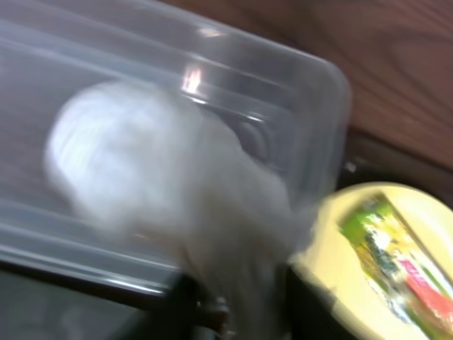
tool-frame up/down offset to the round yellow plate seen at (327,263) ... 10.4 centimeters down
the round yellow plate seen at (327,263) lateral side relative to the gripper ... right
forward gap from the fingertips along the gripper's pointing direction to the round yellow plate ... 11.8 centimeters
